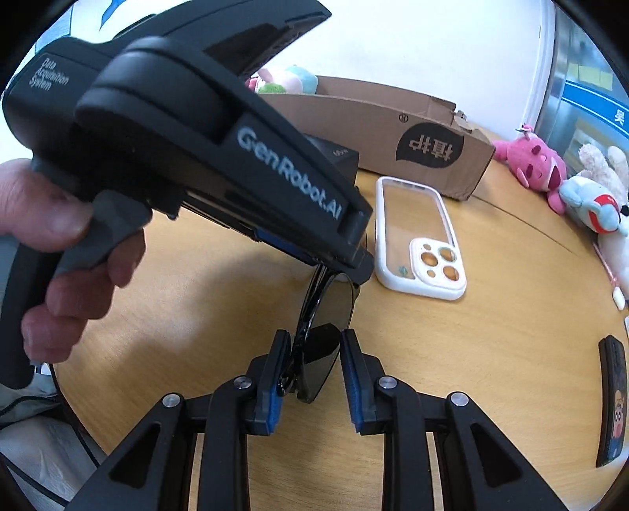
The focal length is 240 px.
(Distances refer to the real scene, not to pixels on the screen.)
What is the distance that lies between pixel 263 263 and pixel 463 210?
245 millimetres

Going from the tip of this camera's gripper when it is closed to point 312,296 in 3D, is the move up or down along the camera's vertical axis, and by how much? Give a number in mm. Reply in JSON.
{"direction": "up", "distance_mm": 27}

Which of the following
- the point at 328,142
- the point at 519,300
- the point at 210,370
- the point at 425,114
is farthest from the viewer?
the point at 425,114

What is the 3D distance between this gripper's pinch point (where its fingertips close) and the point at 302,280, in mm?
57

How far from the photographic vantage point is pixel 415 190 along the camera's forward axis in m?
0.261

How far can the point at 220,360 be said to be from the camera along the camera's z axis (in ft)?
0.441

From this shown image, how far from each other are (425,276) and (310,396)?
0.119 meters

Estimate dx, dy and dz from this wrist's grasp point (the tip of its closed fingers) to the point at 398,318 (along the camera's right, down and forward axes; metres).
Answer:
(0.058, -0.005, 0.031)

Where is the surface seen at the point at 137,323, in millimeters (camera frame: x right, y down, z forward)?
(-132, 38, 144)

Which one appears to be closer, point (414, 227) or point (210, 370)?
point (210, 370)

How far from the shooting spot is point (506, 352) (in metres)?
0.141

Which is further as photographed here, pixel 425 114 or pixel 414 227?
pixel 425 114

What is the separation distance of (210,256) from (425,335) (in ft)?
0.577

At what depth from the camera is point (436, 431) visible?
62 mm

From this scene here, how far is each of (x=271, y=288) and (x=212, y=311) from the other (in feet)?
0.149

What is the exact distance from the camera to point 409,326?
0.156 m

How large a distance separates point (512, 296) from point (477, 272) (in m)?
0.047

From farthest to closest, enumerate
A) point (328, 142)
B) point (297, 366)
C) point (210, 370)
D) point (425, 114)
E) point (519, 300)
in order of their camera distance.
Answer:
1. point (425, 114)
2. point (328, 142)
3. point (519, 300)
4. point (210, 370)
5. point (297, 366)

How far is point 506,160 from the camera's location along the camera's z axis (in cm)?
41.4

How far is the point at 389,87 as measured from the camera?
0.428 metres

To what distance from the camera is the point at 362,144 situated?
260mm

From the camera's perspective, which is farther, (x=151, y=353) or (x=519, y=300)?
(x=519, y=300)

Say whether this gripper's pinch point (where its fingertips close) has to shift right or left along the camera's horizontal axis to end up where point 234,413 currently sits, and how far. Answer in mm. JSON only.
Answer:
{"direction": "left", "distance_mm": 25}

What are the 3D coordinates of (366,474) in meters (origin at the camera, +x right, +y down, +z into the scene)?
(0.029, 0.109, 0.096)

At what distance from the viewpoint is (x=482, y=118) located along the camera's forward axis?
682mm

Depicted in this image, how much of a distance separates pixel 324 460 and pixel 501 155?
0.668 m

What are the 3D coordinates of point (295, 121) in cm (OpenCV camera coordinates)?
(-2.4, -19.8, 27.1)
